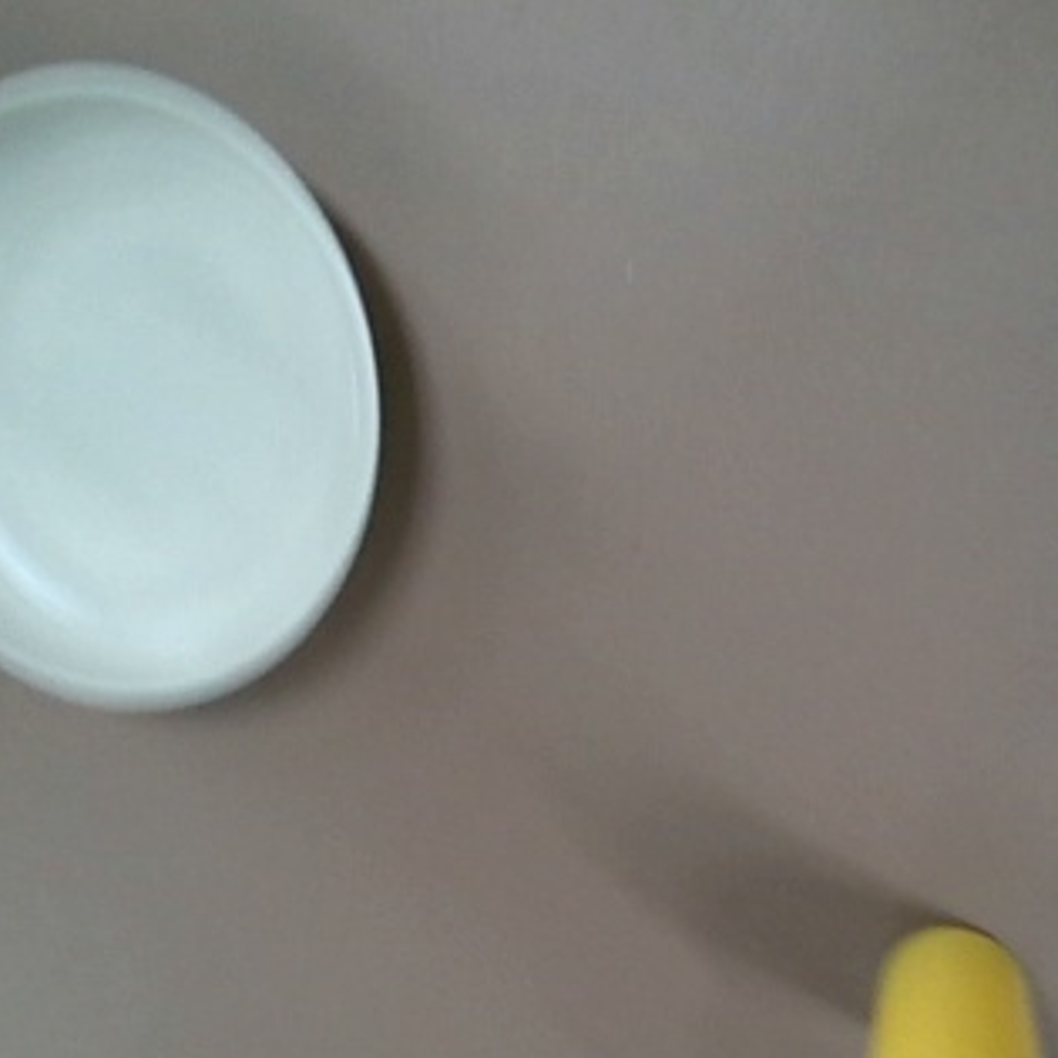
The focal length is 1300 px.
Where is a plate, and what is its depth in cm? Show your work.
Pixel: (112, 354)
Edge pixels: (112, 65), (112, 707)
Apparent size = 707 - 65 = 642 px
Actual size ≈ 21.1 cm
Depth = focal length · actual size / apparent size = 1300 · 21.1 / 642 = 42.7 cm
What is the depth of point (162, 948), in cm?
49.2
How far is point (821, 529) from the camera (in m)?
0.397
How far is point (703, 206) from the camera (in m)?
0.385
